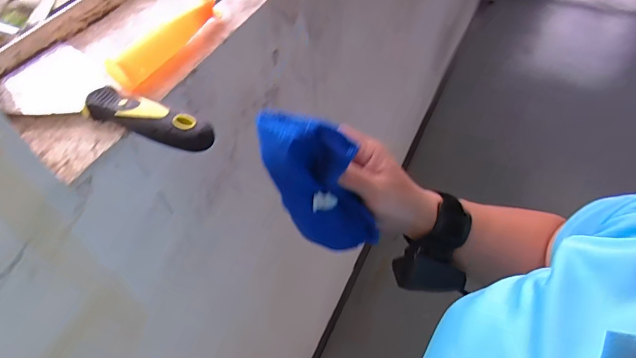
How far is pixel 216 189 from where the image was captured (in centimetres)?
46.3

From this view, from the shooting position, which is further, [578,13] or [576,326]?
[578,13]

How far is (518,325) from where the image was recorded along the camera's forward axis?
25.0 cm

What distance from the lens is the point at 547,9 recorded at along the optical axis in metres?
2.275

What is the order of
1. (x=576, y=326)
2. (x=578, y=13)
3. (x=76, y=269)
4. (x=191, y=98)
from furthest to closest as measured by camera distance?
(x=578, y=13), (x=191, y=98), (x=76, y=269), (x=576, y=326)

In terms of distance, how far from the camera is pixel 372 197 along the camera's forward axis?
0.364 m

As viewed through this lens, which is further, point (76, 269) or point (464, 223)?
point (464, 223)

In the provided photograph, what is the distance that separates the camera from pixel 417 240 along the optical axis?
0.391 m

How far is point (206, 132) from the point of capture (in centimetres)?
30.1

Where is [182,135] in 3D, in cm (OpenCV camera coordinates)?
(-9.7, -3.1, 29.4)

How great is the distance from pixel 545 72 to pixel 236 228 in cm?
214.2

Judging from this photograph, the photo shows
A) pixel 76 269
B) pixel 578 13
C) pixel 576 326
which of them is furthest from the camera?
pixel 578 13

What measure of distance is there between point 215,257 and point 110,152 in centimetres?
22.4

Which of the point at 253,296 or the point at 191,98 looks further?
the point at 253,296

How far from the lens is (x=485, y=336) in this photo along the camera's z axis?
263 mm

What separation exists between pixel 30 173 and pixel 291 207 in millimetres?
190

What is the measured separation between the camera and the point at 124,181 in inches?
13.18

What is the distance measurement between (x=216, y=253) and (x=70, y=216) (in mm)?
221

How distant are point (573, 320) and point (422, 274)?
172mm

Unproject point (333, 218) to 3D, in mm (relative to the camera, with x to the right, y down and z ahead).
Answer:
(14, 36, 368)

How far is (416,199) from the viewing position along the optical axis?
37.2 centimetres

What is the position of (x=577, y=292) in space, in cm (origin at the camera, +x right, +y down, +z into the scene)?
(14.7, 6.4, 23.2)

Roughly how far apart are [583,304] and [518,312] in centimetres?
4.1
